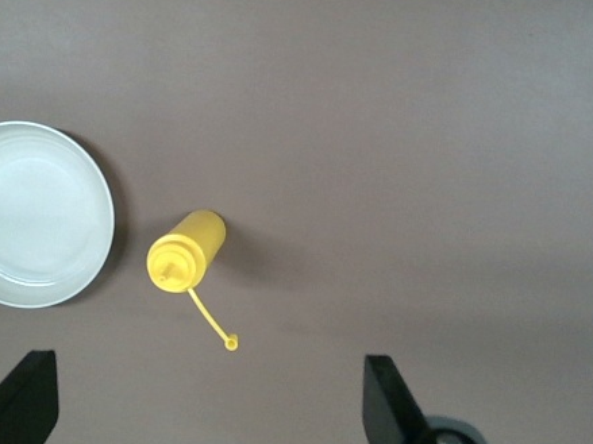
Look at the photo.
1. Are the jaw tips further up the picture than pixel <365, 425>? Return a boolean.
True.
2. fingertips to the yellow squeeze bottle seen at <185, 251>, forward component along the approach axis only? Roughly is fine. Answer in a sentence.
Along the tool axis, the yellow squeeze bottle seen at <185, 251> sits beyond the tool tip by 24 cm.
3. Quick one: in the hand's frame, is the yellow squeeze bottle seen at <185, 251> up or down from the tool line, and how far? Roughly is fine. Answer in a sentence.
The up/down move of the end effector in its own frame that lines it up with the yellow squeeze bottle seen at <185, 251> is 3 cm down.
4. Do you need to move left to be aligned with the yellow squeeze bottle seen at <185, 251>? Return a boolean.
true
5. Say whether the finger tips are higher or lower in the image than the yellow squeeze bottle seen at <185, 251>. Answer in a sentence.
In the image, the finger tips appear lower than the yellow squeeze bottle seen at <185, 251>.
